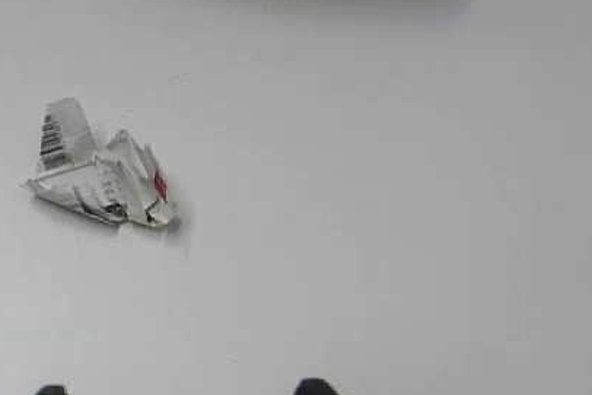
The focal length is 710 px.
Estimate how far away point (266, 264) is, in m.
0.340
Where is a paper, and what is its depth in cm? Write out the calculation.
Location: (114, 185)
Edges: (92, 216), (124, 130)
Size in the image = sqrt((124 - 92)^2 + (216 - 130)^2) = 92 px
True size: about 4.3 cm
Depth = focal length * true size / size in the image = 710 * 4.3 / 92 = 33.2 cm
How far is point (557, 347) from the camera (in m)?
0.334
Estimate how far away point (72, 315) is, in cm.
32.5
